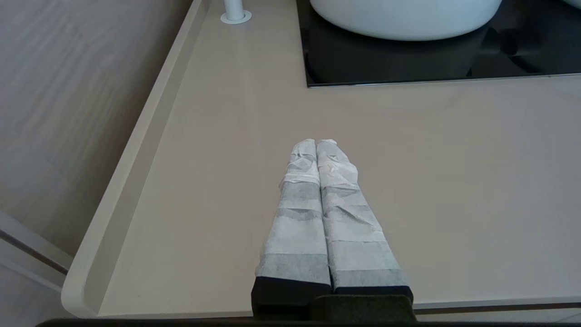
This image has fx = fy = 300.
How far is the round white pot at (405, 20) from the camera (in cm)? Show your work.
Actual size ≈ 24.9 cm
Opposite edges: (327, 20), (489, 20)
Size in pixels = 489 - 327 = 162 px
Distance from the camera = focal length * actual size / size in pixels = 300 * 24.9 / 162 = 46.1 cm
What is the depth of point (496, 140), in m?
0.332
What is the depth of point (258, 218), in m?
0.280
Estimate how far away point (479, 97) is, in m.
0.378
